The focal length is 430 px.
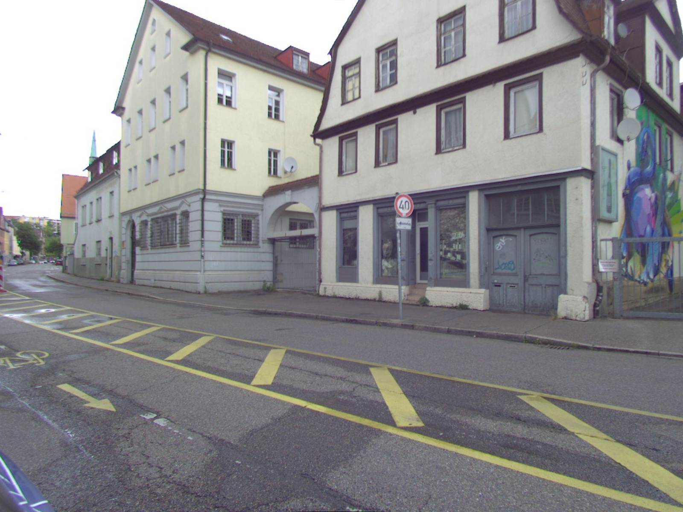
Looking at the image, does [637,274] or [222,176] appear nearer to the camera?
[637,274]

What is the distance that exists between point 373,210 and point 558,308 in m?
6.98

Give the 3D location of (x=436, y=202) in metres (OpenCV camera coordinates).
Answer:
(3.06, -1.65, 13.65)

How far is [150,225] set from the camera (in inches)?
927

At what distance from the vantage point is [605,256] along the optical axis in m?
11.2

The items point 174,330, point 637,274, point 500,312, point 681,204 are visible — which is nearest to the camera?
point 174,330

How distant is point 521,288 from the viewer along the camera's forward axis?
11.8 meters

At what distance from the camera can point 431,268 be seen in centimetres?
1368

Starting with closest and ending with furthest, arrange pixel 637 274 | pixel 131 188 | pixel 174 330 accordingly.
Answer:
pixel 174 330 < pixel 637 274 < pixel 131 188

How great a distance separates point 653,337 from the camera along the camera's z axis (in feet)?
27.3

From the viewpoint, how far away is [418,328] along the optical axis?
10097 mm

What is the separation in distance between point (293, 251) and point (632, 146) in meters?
15.1

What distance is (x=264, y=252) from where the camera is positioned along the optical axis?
21.0m

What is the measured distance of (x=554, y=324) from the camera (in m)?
9.77

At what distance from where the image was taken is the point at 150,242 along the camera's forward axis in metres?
23.5

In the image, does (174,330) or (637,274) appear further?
(637,274)

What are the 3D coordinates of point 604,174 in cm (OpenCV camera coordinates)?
(678, -205, 1098)

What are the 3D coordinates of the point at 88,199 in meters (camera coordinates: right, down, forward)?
(-20.89, -4.51, 35.09)

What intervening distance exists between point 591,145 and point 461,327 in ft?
19.1

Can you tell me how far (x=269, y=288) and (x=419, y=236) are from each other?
28.6ft

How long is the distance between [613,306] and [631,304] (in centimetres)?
151

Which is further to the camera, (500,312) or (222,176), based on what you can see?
(222,176)

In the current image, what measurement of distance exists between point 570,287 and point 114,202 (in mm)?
28022
